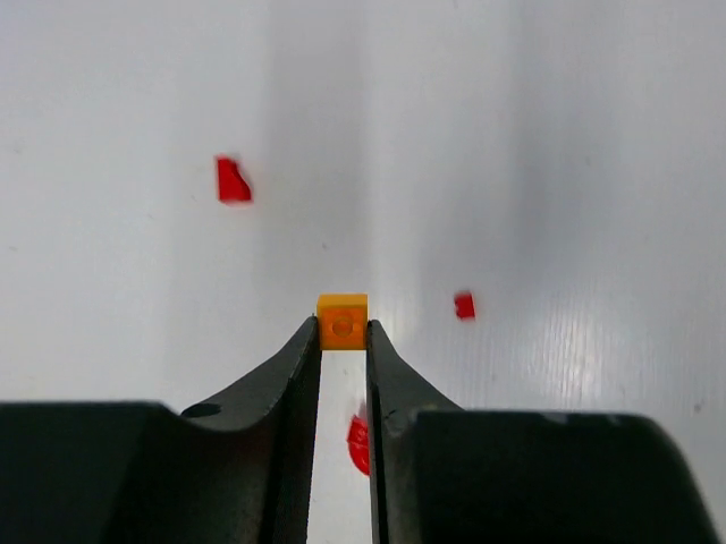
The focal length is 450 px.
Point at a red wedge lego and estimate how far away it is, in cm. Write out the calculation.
Position in the image: (233, 179)
Opposite edges: (217, 181), (246, 178)
Apparent size = √((246 − 217)² + (181 − 178)²) = 29 px
Physical size ≈ 2.0 cm
Depth = focal length × physical size ÷ apparent size = 450 × 2.0 ÷ 29 = 31.0 cm
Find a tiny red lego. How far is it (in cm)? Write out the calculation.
Position in the image: (463, 304)
Opposite edges: (464, 291), (464, 320)
Apparent size = 320 − 291 = 29 px
Physical size ≈ 1.8 cm
Depth = focal length × physical size ÷ apparent size = 450 × 1.8 ÷ 29 = 27.9 cm
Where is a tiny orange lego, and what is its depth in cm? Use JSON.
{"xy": [343, 321], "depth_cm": 14.0}
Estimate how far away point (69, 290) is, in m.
0.353
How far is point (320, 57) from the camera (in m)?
0.312
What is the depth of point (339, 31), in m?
0.309
